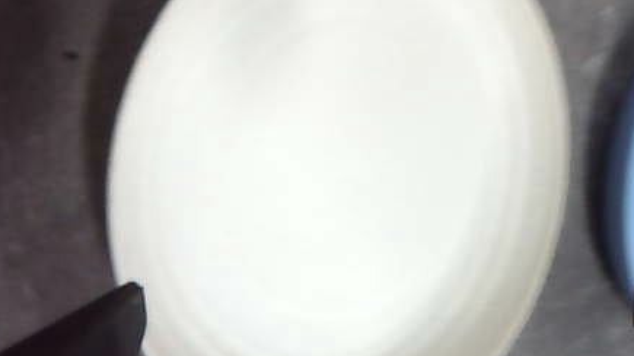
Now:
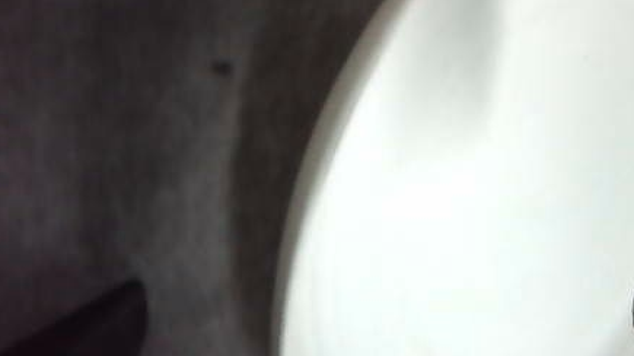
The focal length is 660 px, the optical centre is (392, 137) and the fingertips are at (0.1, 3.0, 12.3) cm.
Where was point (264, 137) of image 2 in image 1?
[105, 105]
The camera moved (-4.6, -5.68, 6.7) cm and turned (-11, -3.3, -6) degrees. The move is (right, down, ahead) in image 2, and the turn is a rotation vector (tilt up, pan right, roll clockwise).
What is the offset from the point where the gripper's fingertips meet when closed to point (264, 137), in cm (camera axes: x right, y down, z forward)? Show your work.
Same point in image 1: (105, 105)
Lens distortion: small
Without the rotation = (105, 105) rotated by (11, 3.3, 6) degrees = (152, -51)
Shift in y = -51 − 137 = -188 px
Pixels from centre = -51 − 137 = -188 px
Depth = (focal length × move down − pixels from centre × move ahead) / shift = (660 × (-5.68) − (-188) × 6.7) / (-188) = (-3748.8 − (-1259.6)) / (-188) = -2489.2 / (-188) = 13.2 cm
Right of the camera = (x − centre x) × depth / focal length = (264 − 392) × 13.2 / 660 = -2.6 cm
Down from the camera = (y − centre y) × depth / focal length = (137 − 137) × 13.2 / 660 = 0.0 cm
Offset = (right, down, depth) − fingertips = (-2.6, 0.0, 13.2) − (0.1, 3.0, 12.3) = (-2.7, -3.0, 0.9) cm
Would closing now pinch that exact spot? no
